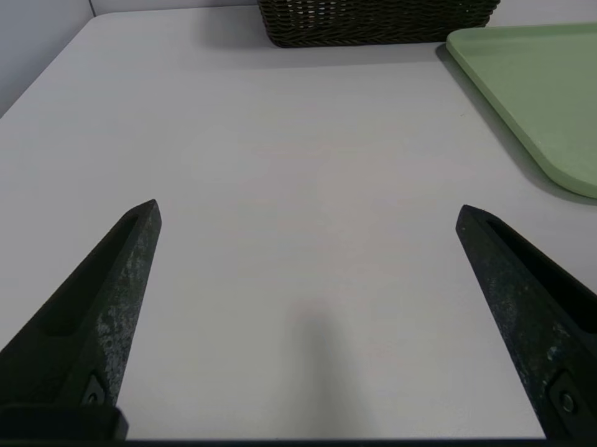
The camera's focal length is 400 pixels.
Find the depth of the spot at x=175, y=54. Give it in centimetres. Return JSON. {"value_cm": 43.4}
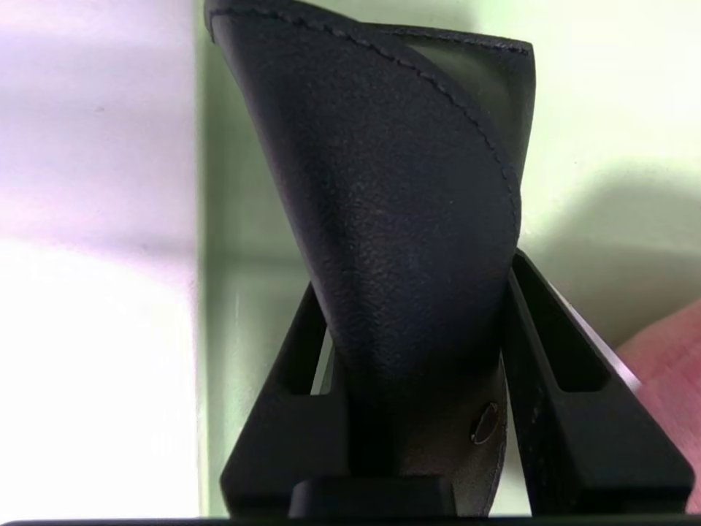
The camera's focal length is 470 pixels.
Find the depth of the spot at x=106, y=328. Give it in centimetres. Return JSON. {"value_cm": 16.2}
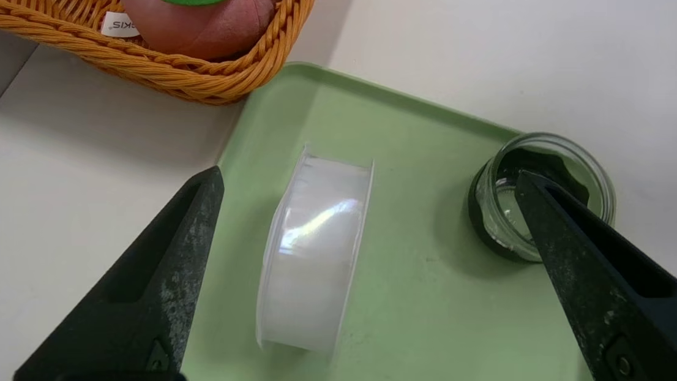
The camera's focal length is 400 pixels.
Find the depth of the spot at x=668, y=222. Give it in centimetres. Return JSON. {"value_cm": 28.2}
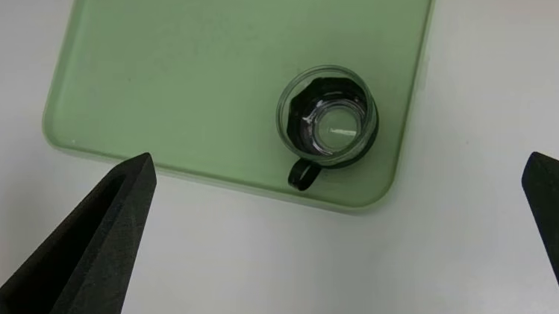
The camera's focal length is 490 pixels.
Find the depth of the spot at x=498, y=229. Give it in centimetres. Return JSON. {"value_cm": 35.7}
